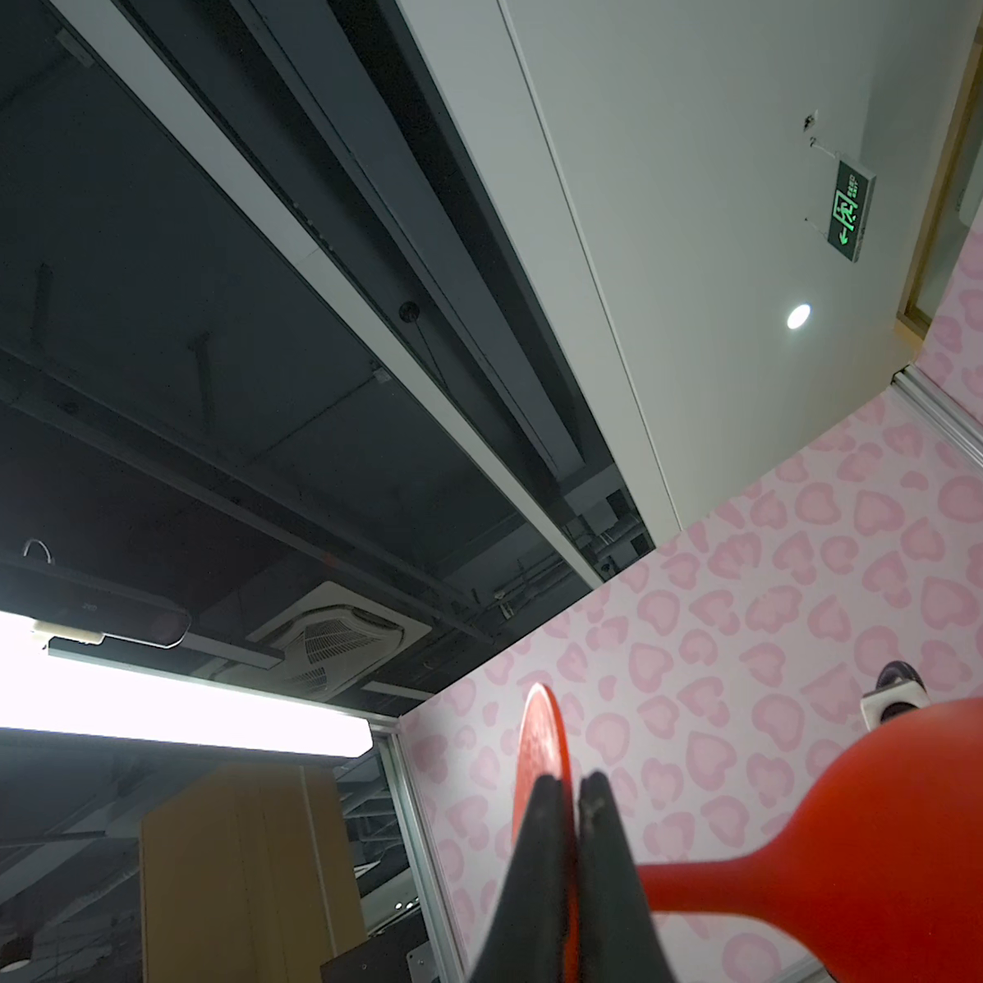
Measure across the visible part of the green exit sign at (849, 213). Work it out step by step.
Physical span ≈ 28.0 cm
Edge pixels: (844, 255), (855, 170)
Span in the image = √((855 - 844)² + (255 - 170)²) = 86 px
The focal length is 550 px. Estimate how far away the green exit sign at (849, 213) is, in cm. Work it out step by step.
Distance = focal length × physical span / span in the image = 550 × 28.0 / 86 = 179.1 cm
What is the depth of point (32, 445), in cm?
205.7
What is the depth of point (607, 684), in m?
0.884
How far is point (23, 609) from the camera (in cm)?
37.8
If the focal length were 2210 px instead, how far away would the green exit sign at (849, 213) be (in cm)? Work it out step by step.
Distance = focal length × physical span / span in the image = 2210 × 28.0 / 86 = 719.5 cm
